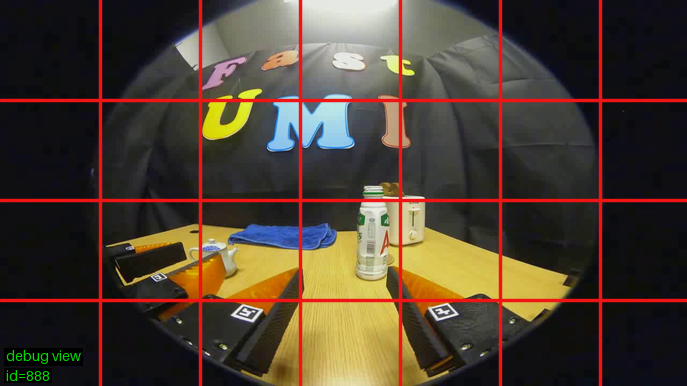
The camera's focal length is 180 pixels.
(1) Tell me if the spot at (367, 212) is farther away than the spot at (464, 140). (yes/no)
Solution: no
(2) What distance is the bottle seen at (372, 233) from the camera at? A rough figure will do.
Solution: 30 centimeters
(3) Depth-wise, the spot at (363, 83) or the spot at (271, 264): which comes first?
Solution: the spot at (271, 264)
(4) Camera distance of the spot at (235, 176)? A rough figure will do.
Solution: 61 centimeters
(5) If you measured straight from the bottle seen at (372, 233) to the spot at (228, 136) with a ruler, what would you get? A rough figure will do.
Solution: 75 centimeters
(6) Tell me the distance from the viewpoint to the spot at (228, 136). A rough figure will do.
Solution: 60 centimeters
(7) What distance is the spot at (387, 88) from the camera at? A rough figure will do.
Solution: 68 centimeters
